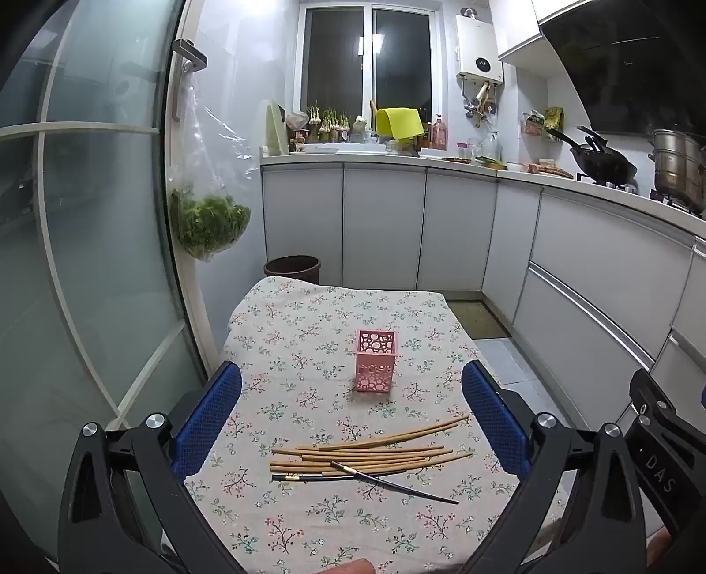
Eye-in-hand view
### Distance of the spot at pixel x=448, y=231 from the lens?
~131 cm

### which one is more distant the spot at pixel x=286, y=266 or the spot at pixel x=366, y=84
The spot at pixel x=366, y=84

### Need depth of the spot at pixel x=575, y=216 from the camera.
~67 cm

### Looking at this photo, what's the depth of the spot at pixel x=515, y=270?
~110 cm

